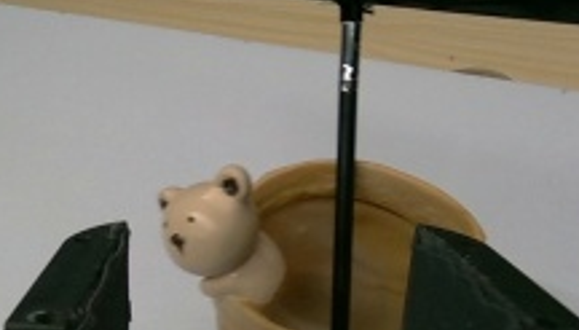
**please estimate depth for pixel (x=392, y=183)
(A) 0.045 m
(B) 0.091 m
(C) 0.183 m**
(C)

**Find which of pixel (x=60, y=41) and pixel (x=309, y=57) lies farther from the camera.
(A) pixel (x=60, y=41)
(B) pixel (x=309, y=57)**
(A)

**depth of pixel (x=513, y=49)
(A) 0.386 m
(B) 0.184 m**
(A)

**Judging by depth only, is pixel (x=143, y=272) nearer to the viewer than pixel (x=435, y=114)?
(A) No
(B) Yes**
(B)

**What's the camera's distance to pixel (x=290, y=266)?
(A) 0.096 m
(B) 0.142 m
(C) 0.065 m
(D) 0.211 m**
(D)

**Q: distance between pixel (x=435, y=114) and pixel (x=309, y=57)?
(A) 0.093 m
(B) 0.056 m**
(A)

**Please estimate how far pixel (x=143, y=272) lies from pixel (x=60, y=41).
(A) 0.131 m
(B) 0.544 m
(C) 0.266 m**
(C)

